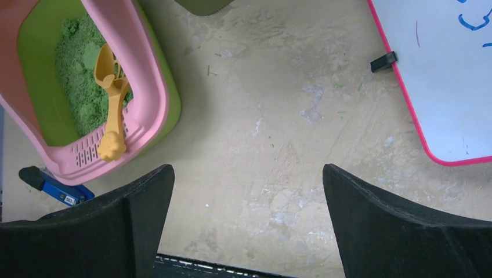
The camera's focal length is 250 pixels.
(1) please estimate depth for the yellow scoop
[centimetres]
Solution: 39.3
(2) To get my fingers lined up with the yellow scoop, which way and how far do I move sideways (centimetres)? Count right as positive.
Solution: -21.1
